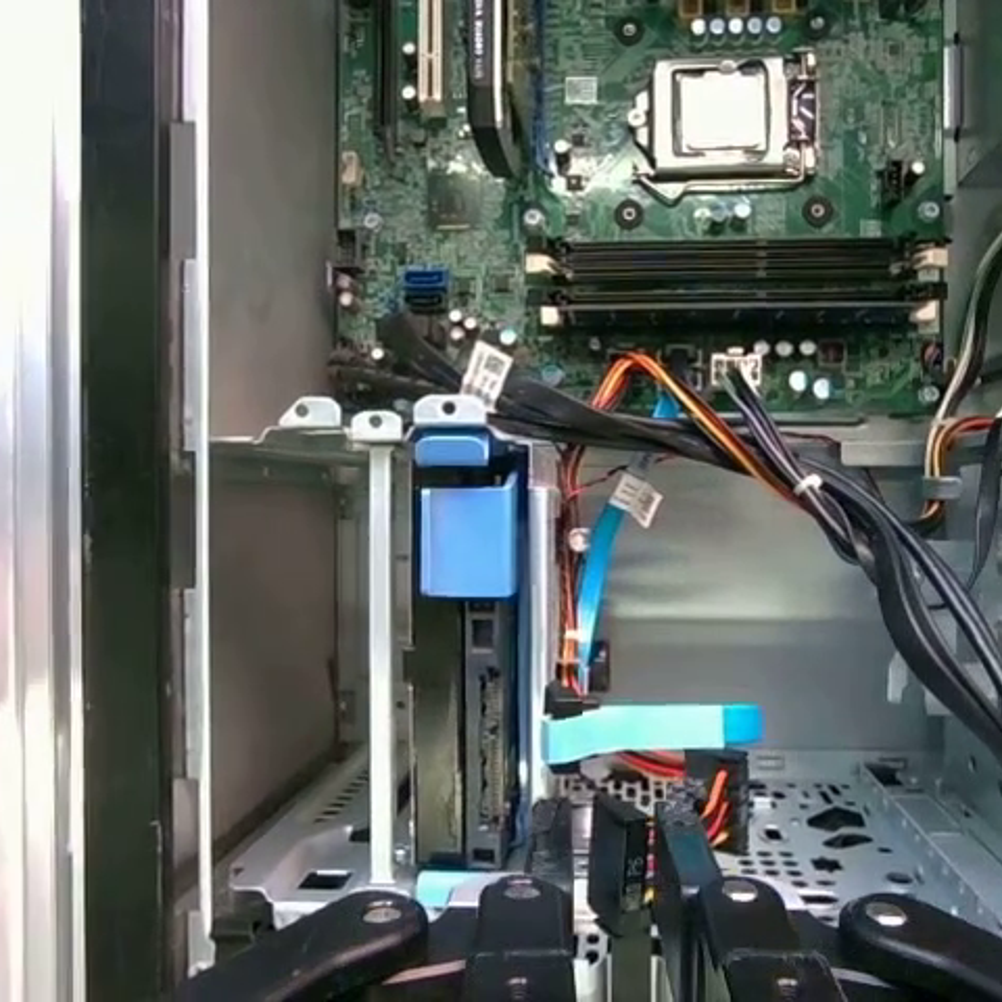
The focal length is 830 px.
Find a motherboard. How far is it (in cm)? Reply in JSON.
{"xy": [698, 182], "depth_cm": 32.9}
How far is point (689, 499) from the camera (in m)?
0.349
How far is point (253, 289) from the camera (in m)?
0.260
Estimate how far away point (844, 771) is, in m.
0.341
